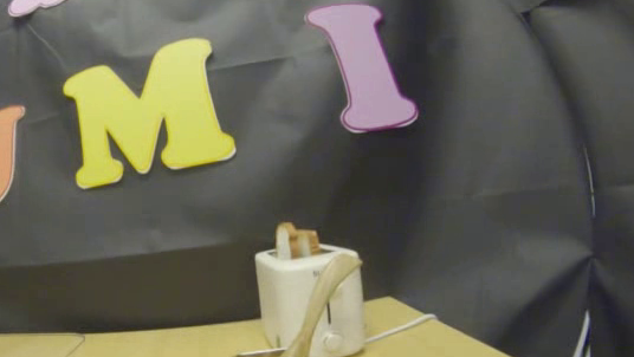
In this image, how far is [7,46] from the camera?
31.49 inches

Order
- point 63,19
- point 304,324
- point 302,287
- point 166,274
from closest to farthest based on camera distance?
1. point 304,324
2. point 302,287
3. point 166,274
4. point 63,19

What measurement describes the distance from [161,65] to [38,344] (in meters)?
0.735

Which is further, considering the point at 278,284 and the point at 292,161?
the point at 292,161

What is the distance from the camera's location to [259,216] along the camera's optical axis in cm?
72.3

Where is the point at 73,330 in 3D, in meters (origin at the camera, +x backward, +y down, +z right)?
(-0.668, 0.375, -0.519)

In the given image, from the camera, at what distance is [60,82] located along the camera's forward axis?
0.769 meters

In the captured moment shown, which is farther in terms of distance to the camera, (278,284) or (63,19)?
(63,19)

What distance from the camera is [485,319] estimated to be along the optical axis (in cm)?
71.8

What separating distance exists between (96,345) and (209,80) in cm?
64.1

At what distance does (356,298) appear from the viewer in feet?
1.667

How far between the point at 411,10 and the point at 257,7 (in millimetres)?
342

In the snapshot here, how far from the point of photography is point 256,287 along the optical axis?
2.380 ft

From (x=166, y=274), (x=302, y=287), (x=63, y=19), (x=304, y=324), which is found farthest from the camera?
(x=63, y=19)

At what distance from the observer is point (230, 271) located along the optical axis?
28.13 inches

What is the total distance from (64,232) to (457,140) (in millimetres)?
854

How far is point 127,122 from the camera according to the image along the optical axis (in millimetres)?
739

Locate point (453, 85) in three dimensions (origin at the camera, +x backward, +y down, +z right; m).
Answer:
(-0.777, -0.228, 0.306)

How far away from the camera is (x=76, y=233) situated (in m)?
0.689

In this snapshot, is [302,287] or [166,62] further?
[166,62]

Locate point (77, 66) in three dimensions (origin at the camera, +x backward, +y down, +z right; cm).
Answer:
(-77.4, -33.5, -52.5)

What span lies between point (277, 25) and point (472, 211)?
1.876ft

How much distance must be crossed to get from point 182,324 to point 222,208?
0.944 ft
